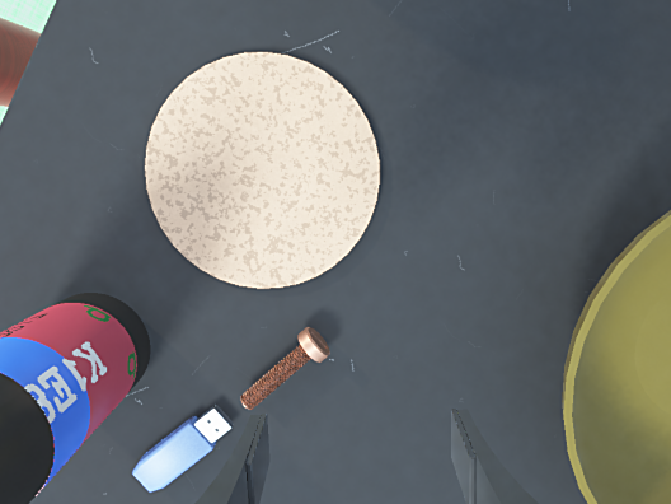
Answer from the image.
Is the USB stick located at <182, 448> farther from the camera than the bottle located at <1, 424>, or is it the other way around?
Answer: the USB stick
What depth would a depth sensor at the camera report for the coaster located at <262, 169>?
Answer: approximately 20.7 centimeters
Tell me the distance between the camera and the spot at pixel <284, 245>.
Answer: approximately 21.3 centimeters
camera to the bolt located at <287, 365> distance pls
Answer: approximately 21.7 centimeters
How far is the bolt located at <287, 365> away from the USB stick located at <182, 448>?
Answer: approximately 6.2 centimeters
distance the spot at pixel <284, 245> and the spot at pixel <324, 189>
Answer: approximately 2.9 centimeters
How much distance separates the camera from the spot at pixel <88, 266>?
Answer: approximately 22.1 centimeters
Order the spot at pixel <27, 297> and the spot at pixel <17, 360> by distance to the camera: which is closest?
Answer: the spot at pixel <17, 360>
